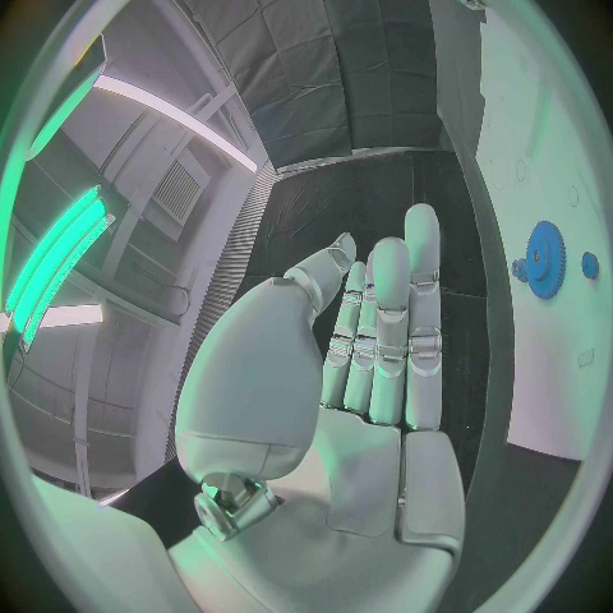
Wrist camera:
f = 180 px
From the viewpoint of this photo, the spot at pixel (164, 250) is 138.6 centimeters away.
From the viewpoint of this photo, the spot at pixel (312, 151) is 103.0 centimeters away.
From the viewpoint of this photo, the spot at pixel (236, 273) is 124.9 centimeters away.
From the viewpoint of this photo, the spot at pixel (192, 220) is 152.6 centimeters away.
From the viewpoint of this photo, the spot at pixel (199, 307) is 141.9 centimeters away.
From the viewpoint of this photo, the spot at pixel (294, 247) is 101.6 centimeters away.
